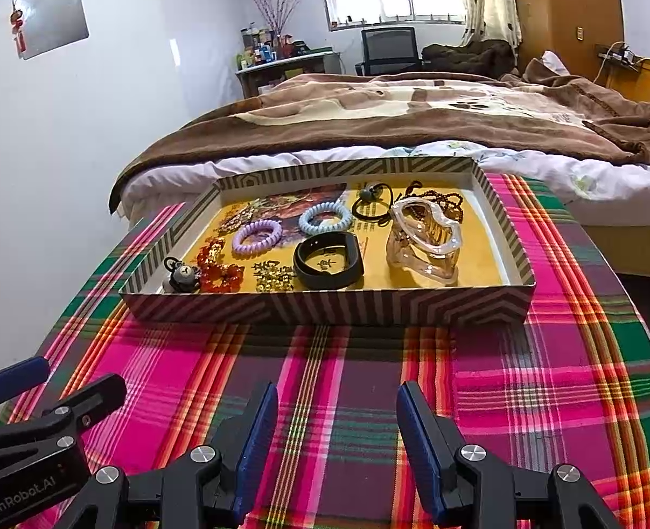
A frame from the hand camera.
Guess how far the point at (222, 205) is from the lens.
43.2 cm
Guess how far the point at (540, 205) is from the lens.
31.4 cm
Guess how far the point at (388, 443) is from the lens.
15.2 cm
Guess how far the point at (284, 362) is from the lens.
20.9 cm
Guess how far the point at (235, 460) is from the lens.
7.1 cm
